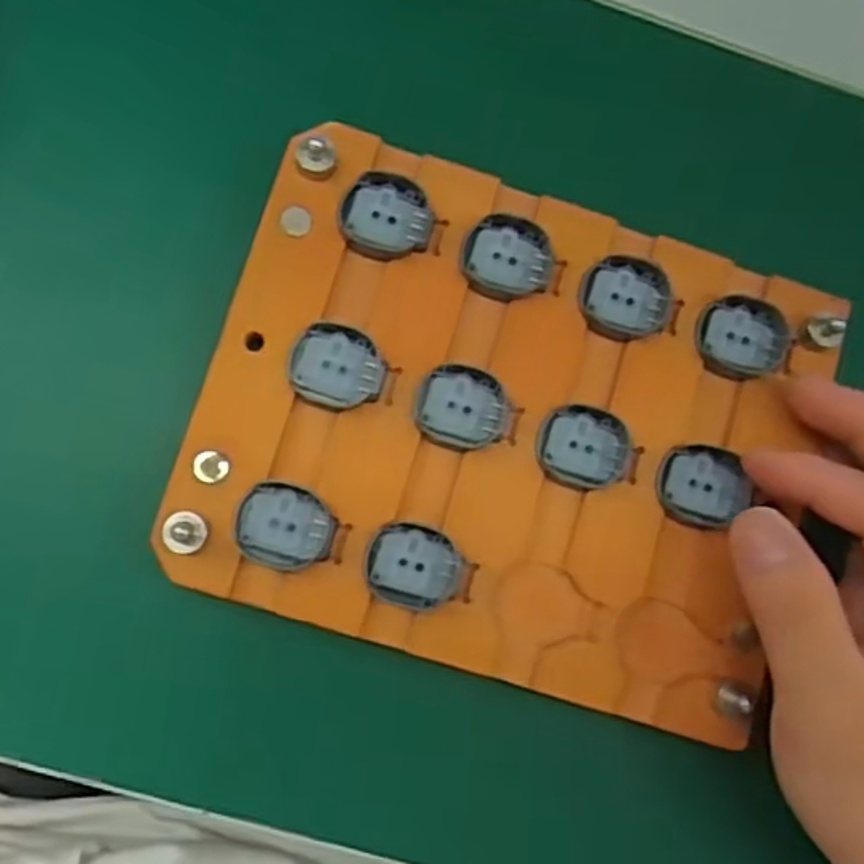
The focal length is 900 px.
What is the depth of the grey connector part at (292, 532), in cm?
26.8
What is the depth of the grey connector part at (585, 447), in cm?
28.3
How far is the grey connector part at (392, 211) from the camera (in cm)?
28.3
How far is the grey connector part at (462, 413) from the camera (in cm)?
28.0
